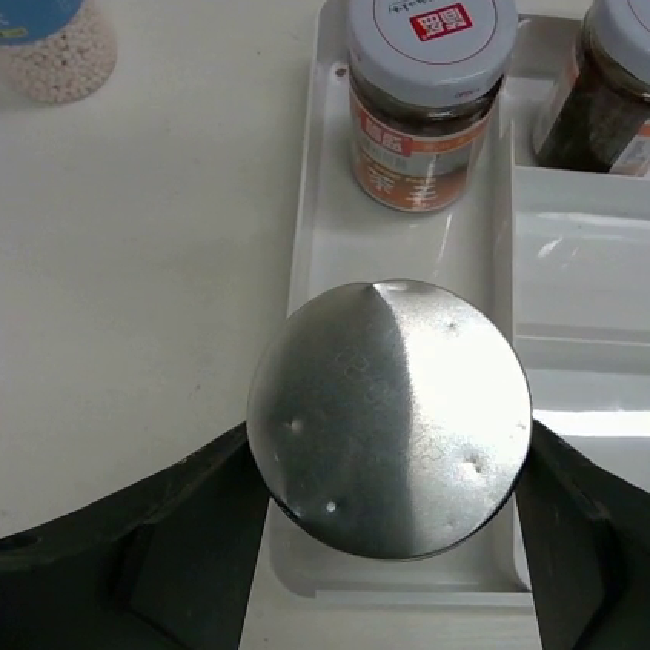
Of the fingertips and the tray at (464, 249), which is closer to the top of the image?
the tray at (464, 249)
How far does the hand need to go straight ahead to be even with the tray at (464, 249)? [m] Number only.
0.15
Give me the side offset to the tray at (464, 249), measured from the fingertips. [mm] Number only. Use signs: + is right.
31
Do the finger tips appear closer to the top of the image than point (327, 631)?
yes
